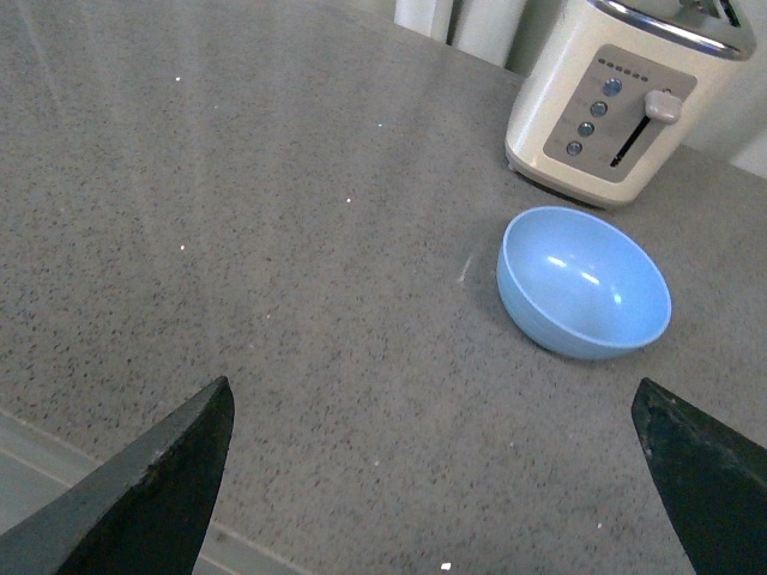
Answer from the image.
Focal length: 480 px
Only counting the approach direction, the blue bowl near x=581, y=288 is forward of the fingertip plane by 282 mm.
The gap from the gripper tips to the cream toaster is around 416 mm.
Compared with the fingertips, the blue bowl sits off to the side by 163 mm to the right.
